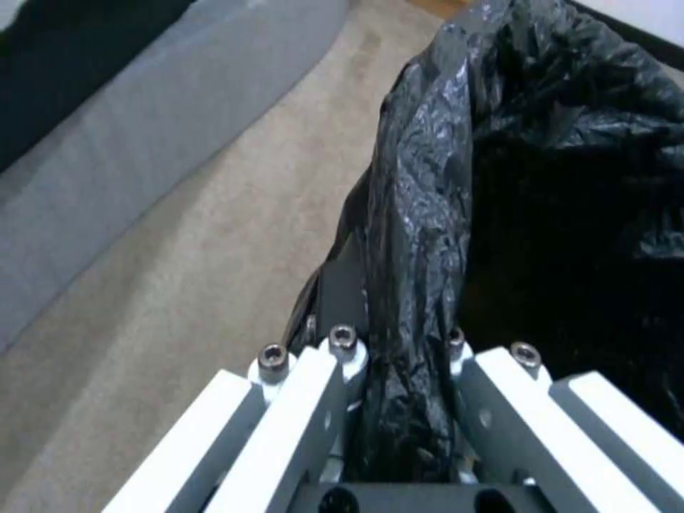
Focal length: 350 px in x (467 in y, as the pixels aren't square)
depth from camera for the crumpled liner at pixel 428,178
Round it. Approximately 0.11 metres
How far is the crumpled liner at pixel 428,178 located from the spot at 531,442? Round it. Approximately 0.06 metres
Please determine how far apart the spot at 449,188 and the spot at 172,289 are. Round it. Approximately 0.48 metres
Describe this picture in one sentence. A gripper with white and grey fingers holds the edge of an open black plastic bag above a beige carpet, with a grey fabric-like surface at the upper left.
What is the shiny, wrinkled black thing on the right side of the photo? It is a black plastic bag, like a bin liner.
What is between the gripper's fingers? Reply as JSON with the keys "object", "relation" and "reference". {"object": "black plastic bag", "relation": "between", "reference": "gripper fingers"}
